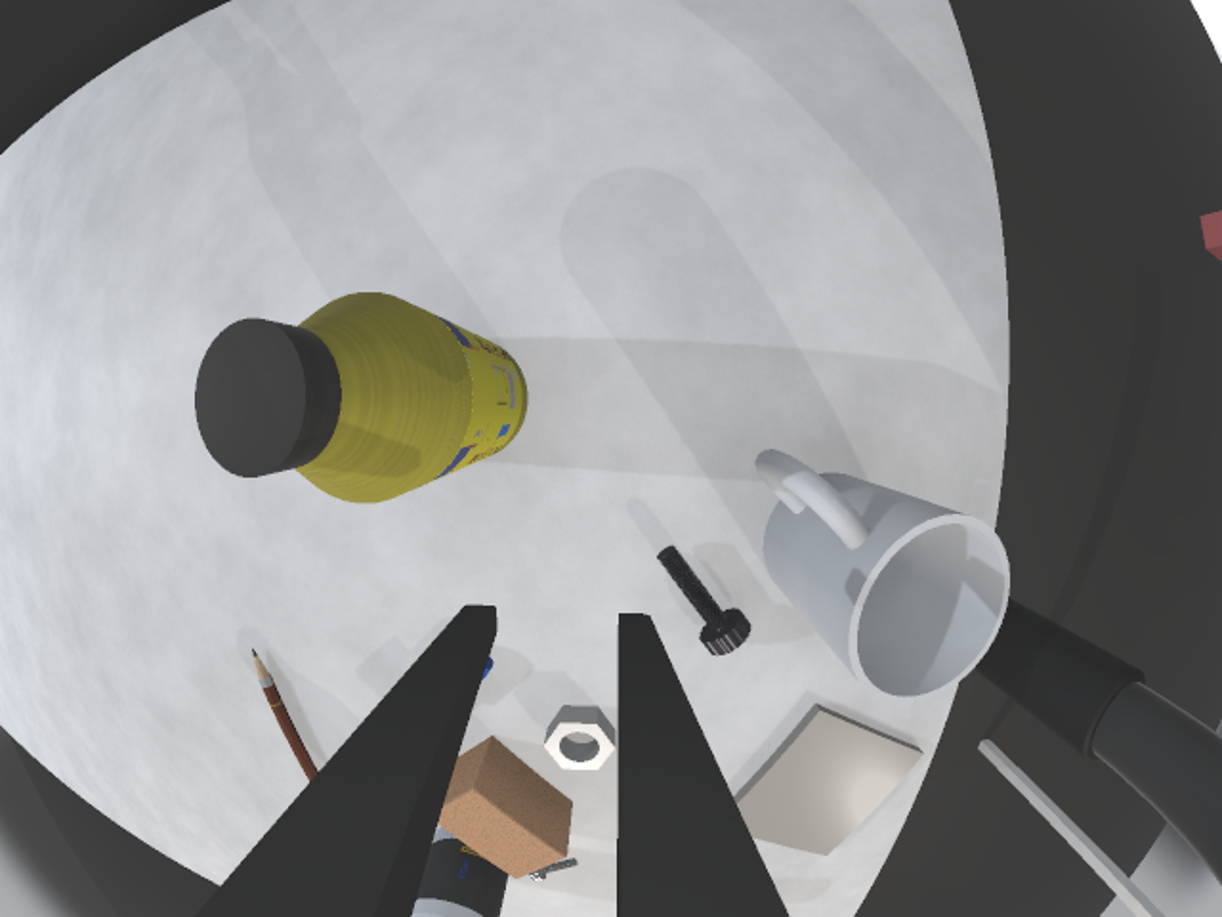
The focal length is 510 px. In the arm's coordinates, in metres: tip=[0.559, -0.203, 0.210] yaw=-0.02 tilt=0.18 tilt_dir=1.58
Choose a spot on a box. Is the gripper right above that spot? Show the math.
Box: at (506, 810)
Going straight down, the gripper lands at: (588, 501)
Error right in the image ~ -0.036 m
Error up in the image ~ -0.153 m
Image right, in the arm's axes = (cos(yaw), sin(yaw)) = (cos(-0.02), sin(-0.02)) = (1.000, -0.020)
Image up, in the arm's axes = (-sin(yaw), cos(yaw)) = (0.020, 1.000)
Move = error right * image right + error up * image up = -0.036 * (1.000, -0.020) + (-0.153) * (0.020, 1.000) = (-0.039, -0.152) m
Goal = tip + move = (0.559, -0.203) + (-0.039, -0.152) = (0.520, -0.355) m
Distance to move = sqrt((-0.039)**2 + (-0.152)**2) = 0.157 m
Lined up (within 0.02 m)? 0.157 >= 0.02, so no
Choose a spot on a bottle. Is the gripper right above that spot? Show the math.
Bottle: at (379, 398)
Going straight down, the gripper lands at: (588, 501)
Error right in the image ~ -0.041 m
Error up in the image ~ 0.045 m
Image right, in the arm's axes = (cos(yaw), sin(yaw)) = (cos(-0.02), sin(-0.02)) = (1.000, -0.020)
Image up, in the arm's axes = (-sin(yaw), cos(yaw)) = (0.020, 1.000)
Move = error right * image right + error up * image up = -0.041 * (1.000, -0.020) + 0.045 * (0.020, 1.000) = (-0.040, 0.046) m
Goal = tip + move = (0.559, -0.203) + (-0.040, 0.046) = (0.519, -0.157) m
Distance to move = sqrt((-0.040)**2 + 0.046**2) = 0.061 m
Lined up (within 0.02 m)? 0.061 >= 0.02, so no
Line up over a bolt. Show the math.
Bolt: at (720, 625)
Going straight down, the gripper lands at: (588, 501)
Error right in the image ~ 0.064 m
Error up in the image ~ -0.055 m
Image right, in the arm's axes = (cos(yaw), sin(yaw)) = (cos(-0.02), sin(-0.02)) = (1.000, -0.020)
Image up, in the arm's axes = (-sin(yaw), cos(yaw)) = (0.020, 1.000)
Move = error right * image right + error up * image up = 0.064 * (1.000, -0.020) + (-0.055) * (0.020, 1.000) = (0.063, -0.056) m
Goal = tip + move = (0.559, -0.203) + (0.063, -0.056) = (0.622, -0.259) m
Distance to move = sqrt(0.063**2 + (-0.056)**2) = 0.084 m
Lined up already (within 0.02 m)? 0.084 >= 0.02, so no
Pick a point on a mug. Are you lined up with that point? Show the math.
Mug: at (909, 600)
Going straight down, the gripper lands at: (588, 501)
Error right in the image ~ 0.145 m
Error up in the image ~ -0.034 m
Image right, in the arm's axes = (cos(yaw), sin(yaw)) = (cos(-0.02), sin(-0.02)) = (1.000, -0.020)
Image up, in the arm's axes = (-sin(yaw), cos(yaw)) = (0.020, 1.000)
Move = error right * image right + error up * image up = 0.145 * (1.000, -0.020) + (-0.034) * (0.020, 1.000) = (0.144, -0.037) m
Goal = tip + move = (0.559, -0.203) + (0.144, -0.037) = (0.703, -0.240) m
Distance to move = sqrt(0.144**2 + (-0.037)**2) = 0.149 m
Lined up (within 0.02 m)? 0.149 >= 0.02, so no
